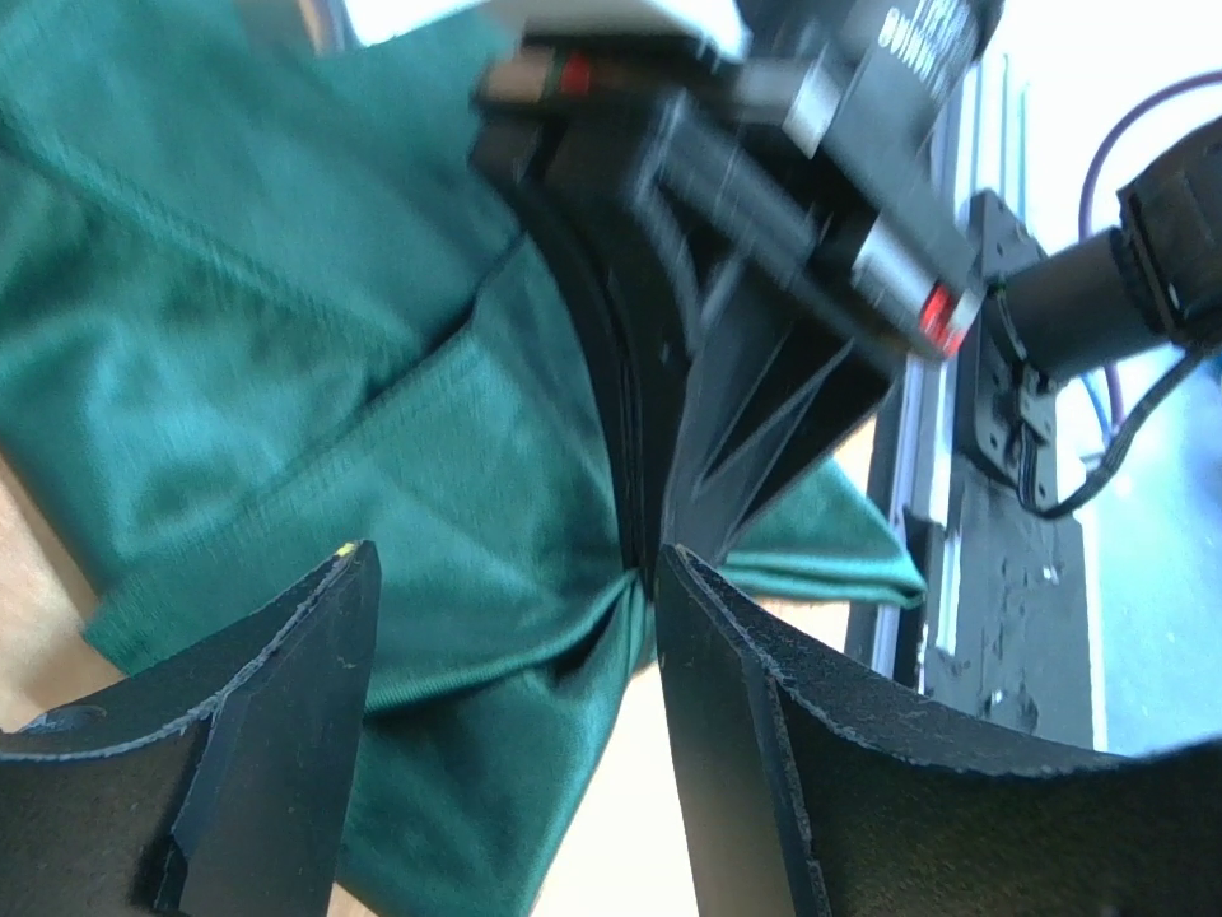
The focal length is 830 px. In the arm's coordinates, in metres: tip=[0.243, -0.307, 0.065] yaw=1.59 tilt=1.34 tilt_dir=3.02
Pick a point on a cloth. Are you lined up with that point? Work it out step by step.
Cloth: pixel (267, 352)
Going straight down, the gripper lands at: (403, 625)
Error right in the picture ≈ -0.039 m
Error up in the picture ≈ 0.061 m
Picture right, in the arm's axes = (cos(yaw), sin(yaw)) = (cos(1.59), sin(1.59)) = (-0.019, 1.000)
Picture up, in the arm's axes = (-sin(yaw), cos(yaw)) = (-1.000, -0.019)
Move = error right * picture right + error up * picture up = -0.039 * (-0.019, 1.000) + 0.061 * (-1.000, -0.019) = (-0.060, -0.040) m
Target = tip + move = (0.243, -0.307) + (-0.060, -0.040) = (0.183, -0.347) m
Length of the move = sqrt((-0.060)^2 + (-0.040)^2) = 0.072 m
Lined up (within 0.02 m)? 0.072 >= 0.02, so no
